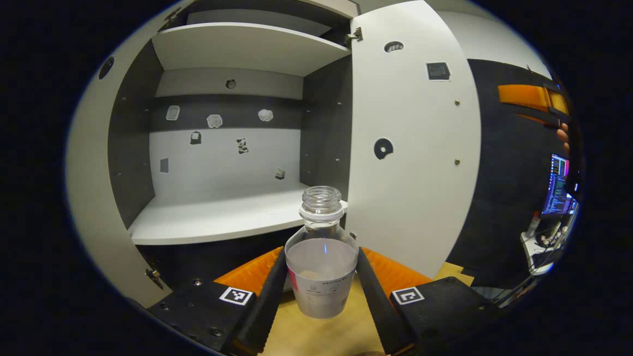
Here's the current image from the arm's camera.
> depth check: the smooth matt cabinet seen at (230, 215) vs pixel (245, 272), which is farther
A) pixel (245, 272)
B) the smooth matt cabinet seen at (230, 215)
B
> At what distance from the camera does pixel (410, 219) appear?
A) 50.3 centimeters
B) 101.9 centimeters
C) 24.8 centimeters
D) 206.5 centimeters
C
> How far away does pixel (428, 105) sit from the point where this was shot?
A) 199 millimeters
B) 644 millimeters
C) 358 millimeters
A
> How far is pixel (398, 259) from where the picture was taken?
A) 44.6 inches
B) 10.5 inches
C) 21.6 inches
B
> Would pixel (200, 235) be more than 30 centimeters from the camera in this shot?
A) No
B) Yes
A
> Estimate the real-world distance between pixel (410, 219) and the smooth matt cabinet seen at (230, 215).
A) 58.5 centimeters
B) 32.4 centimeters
B
